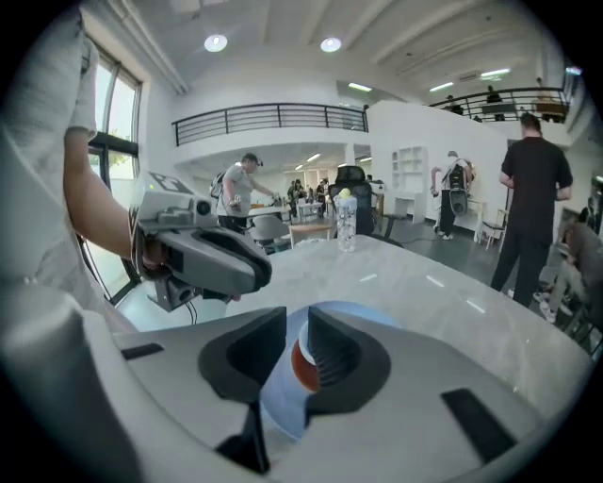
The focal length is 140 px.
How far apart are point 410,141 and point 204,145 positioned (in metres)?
5.33

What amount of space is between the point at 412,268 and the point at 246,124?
15.293 feet

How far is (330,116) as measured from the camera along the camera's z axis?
361.7 centimetres

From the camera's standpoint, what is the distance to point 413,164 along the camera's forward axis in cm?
276.8

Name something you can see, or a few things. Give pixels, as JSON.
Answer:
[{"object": "cup", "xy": [301, 366]}]

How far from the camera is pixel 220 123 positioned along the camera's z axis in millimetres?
2965

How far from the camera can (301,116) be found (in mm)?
3447

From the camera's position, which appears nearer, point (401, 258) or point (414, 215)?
point (401, 258)

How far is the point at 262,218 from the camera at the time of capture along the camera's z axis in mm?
1373

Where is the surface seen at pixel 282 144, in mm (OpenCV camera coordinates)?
(-501, -2659, 3607)

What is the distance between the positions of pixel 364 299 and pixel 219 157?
15.808ft

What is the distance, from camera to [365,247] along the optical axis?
57.4 centimetres

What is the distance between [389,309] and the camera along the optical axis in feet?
0.89

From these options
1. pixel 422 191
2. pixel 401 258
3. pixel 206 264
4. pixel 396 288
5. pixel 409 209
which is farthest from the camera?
pixel 409 209

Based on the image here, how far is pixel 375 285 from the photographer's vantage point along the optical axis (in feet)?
1.17

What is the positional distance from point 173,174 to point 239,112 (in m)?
2.46

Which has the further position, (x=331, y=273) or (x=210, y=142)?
(x=210, y=142)

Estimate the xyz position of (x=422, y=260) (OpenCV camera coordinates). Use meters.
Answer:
(0.429, 0.079, 0.403)
